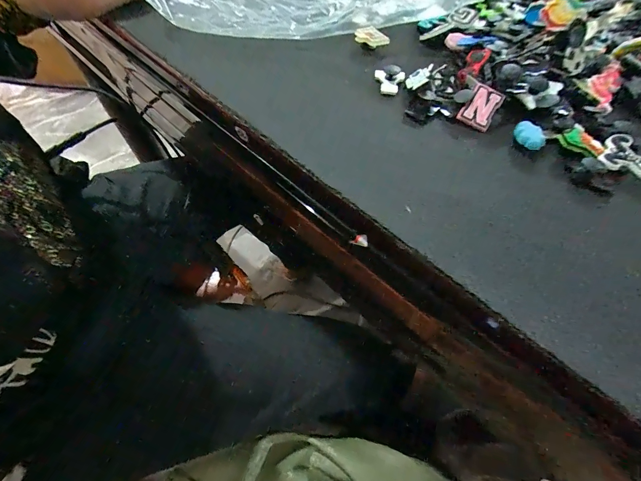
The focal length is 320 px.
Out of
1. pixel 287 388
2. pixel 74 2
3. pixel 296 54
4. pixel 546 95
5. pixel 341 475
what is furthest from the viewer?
pixel 287 388

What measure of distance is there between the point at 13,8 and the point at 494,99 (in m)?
0.396

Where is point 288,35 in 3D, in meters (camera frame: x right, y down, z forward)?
(-0.026, -0.170, 0.263)

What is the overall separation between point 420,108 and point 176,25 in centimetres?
22.1

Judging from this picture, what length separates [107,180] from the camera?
1.515ft

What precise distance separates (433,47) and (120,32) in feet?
0.902

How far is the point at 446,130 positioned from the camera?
207 millimetres

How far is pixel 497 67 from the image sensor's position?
208mm

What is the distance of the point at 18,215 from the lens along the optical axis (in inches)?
9.48

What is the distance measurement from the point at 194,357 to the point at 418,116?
42.3 cm

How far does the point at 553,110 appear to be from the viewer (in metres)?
0.193

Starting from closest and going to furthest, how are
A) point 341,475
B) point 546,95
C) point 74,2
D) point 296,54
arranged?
point 546,95
point 296,54
point 74,2
point 341,475

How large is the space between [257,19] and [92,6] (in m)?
0.148

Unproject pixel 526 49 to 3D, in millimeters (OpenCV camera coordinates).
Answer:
(140, -129, 216)

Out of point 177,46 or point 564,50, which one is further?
point 177,46

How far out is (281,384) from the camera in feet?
1.505

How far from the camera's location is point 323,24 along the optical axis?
0.884 feet

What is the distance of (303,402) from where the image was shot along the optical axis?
1.469 feet

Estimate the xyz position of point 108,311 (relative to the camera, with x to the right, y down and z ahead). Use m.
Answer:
(-0.281, 0.094, 0.422)

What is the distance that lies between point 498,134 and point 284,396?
41.4 centimetres

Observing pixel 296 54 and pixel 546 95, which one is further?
pixel 296 54

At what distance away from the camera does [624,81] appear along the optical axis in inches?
8.41
